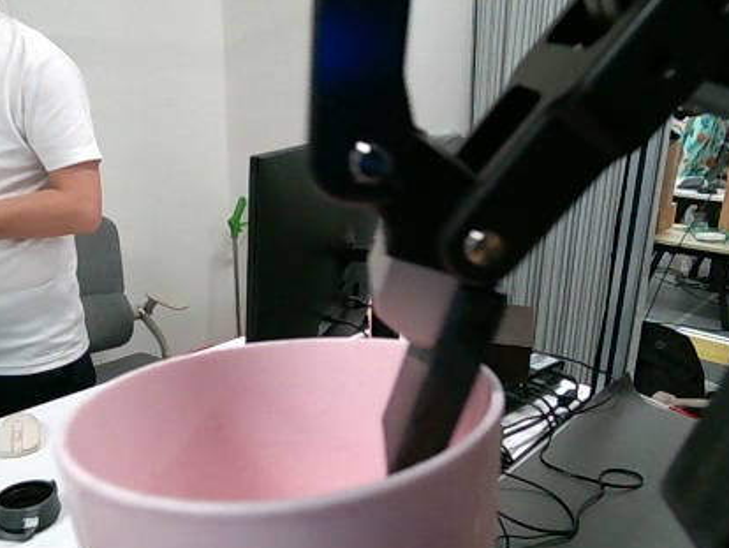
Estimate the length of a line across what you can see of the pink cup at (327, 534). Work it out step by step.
Physical size ~ 5.9 cm
Edges: (78, 534), (492, 534)
Size in the image = 492 - 78 = 414 px
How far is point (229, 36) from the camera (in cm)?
251.6
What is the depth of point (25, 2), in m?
2.01
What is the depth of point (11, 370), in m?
1.19
